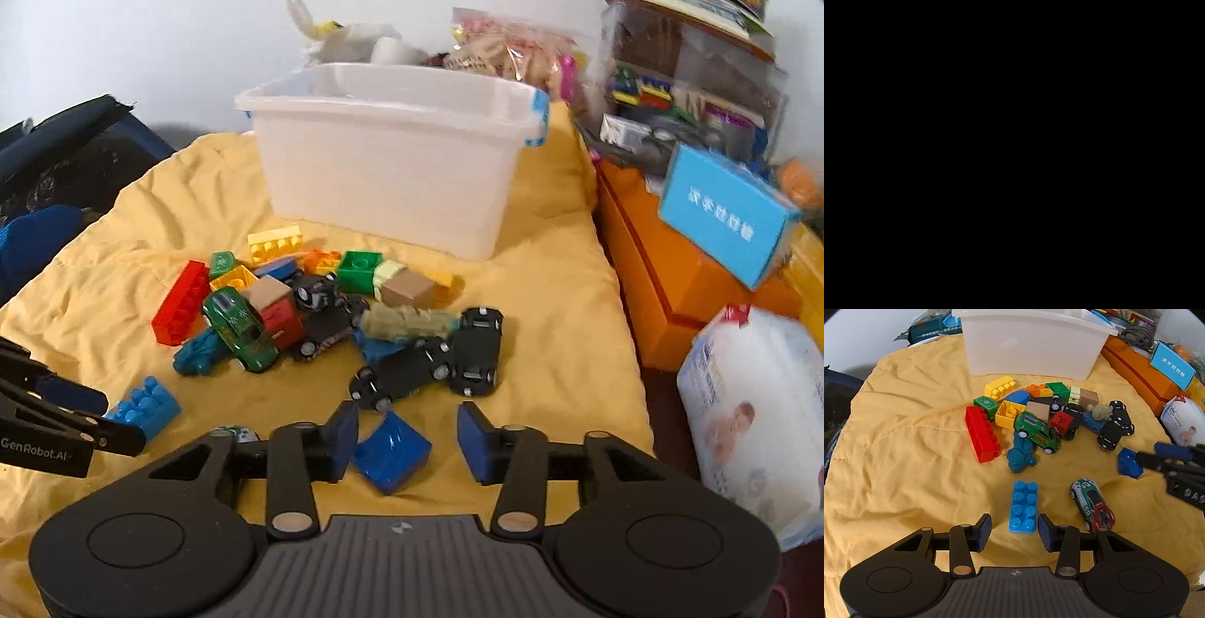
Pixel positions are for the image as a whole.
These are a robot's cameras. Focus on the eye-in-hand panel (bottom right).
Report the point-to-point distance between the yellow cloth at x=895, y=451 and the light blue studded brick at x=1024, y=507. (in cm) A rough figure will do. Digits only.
18
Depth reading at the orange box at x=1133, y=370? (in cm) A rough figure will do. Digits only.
29
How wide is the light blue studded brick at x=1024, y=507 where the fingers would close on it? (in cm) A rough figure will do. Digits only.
2
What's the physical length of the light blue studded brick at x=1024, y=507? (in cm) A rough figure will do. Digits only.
5
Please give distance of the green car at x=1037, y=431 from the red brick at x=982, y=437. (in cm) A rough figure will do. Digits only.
6
